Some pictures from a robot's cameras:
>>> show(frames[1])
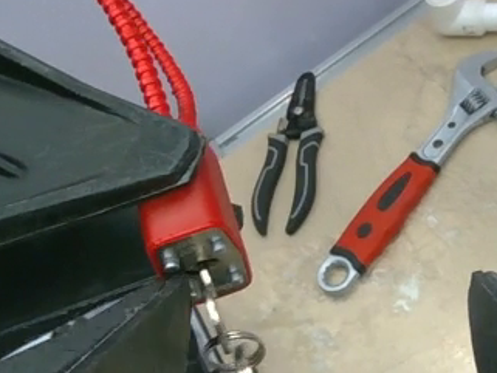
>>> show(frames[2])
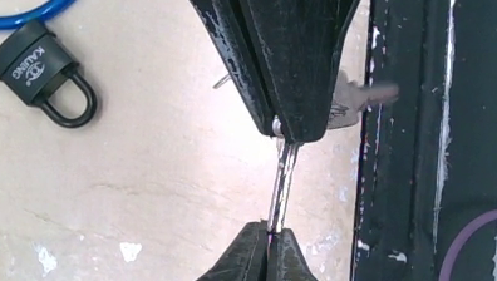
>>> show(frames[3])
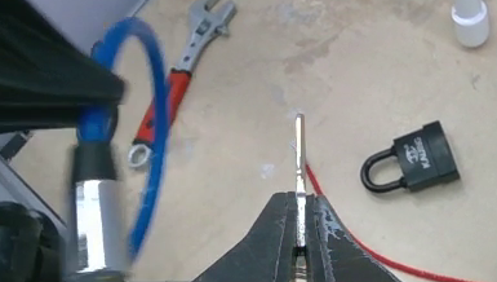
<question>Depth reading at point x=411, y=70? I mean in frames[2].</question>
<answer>42.6 centimetres</answer>
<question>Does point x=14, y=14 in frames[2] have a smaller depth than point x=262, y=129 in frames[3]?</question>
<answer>yes</answer>
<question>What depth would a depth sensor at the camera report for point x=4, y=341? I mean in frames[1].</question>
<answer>17.9 centimetres</answer>
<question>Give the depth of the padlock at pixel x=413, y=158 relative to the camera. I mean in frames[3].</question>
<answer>50.1 centimetres</answer>
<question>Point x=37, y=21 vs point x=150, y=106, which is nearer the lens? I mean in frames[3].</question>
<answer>point x=37, y=21</answer>
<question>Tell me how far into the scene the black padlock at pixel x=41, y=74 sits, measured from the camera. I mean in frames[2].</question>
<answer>44.0 centimetres</answer>
